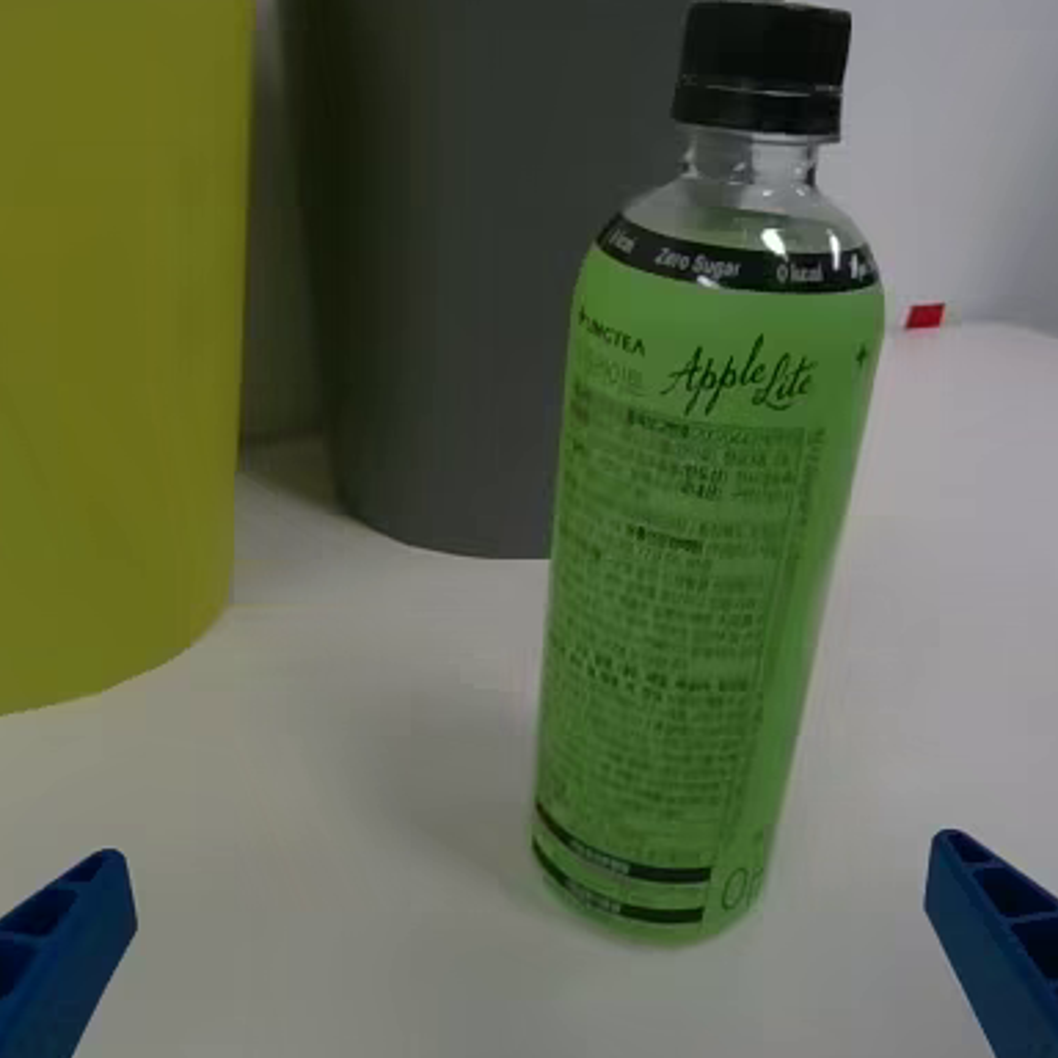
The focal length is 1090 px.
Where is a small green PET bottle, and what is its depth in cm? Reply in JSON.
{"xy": [703, 502], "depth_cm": 20.9}
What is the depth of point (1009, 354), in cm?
78.3
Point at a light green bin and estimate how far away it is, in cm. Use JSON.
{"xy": [50, 271], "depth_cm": 27.6}
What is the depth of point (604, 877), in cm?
25.7
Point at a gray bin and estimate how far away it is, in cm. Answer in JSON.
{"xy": [486, 216], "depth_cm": 37.5}
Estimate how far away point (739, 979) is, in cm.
25.4
